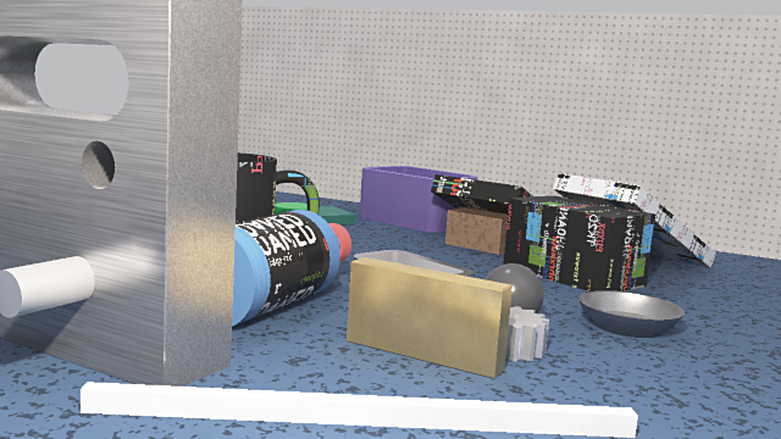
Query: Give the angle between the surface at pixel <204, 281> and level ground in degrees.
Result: 90
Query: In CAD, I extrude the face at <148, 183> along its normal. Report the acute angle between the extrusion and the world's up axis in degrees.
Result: 90
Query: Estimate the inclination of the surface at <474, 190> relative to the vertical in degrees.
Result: 21
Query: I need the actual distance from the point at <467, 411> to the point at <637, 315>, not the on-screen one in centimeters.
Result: 23.2
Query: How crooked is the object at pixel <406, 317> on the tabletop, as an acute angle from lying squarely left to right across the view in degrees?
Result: 29
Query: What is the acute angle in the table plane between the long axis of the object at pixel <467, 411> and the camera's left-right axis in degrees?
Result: 2
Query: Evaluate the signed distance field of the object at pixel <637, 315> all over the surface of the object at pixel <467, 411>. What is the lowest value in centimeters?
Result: 13.5
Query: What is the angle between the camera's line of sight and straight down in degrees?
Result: 80
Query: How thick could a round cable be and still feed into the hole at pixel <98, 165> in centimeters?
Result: 2.2
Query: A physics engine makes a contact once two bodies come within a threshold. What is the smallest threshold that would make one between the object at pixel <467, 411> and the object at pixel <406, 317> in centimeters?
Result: 5.3
